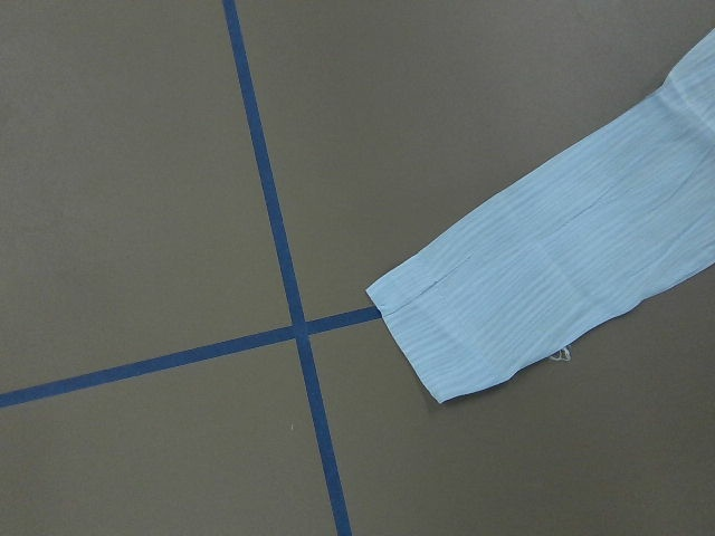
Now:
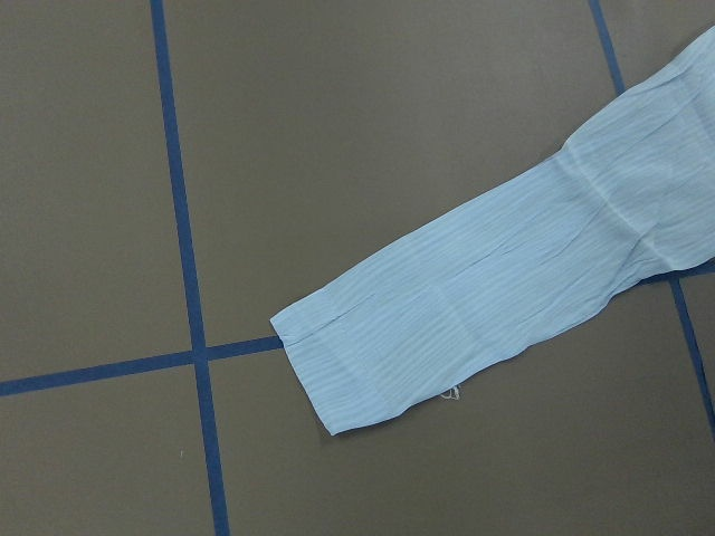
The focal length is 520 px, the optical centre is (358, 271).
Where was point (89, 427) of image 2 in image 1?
[202, 405]
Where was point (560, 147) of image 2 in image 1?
[662, 82]
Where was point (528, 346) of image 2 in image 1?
[643, 300]
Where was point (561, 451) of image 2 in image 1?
[686, 410]
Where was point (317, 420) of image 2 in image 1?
[423, 389]
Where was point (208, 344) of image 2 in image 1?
[307, 318]
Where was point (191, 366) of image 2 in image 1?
[293, 342]
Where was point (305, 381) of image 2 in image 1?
[407, 350]
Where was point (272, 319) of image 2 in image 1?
[368, 290]
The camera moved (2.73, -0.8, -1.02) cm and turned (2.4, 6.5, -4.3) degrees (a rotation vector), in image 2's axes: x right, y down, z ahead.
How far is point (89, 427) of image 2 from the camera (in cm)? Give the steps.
Match in image 1: (202, 405)
Lens distortion: small
Without the rotation = (202, 405) rotated by (-2.4, -6.5, 4.3) degrees = (122, 420)
Shift in x = 122 - 89 = 33 px
Pixels from centre = 122 - 358 = -236 px
Depth = (focal length * move right - pixels from centre * move ahead) / shift = (520 * 2.73 - (-236) * (-1.02)) / 33 = (1419.6 - 240.72) / 33 = 1178.88 / 33 = 35.7 cm
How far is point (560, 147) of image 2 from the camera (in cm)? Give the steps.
Match in image 1: (662, 82)
Lens distortion: small
Without the rotation = (662, 82) rotated by (-2.4, -6.5, 4.3) degrees = (596, 136)
Shift in x = 596 - 560 = 36 px
Pixels from centre = 596 - 358 = 238 px
Depth = (focal length * move right - pixels from centre * move ahead) / shift = (520 * 2.73 - 238 * (-1.02)) / 36 = (1419.6 - (-242.76)) / 36 = 1662.36 / 36 = 46.2 cm
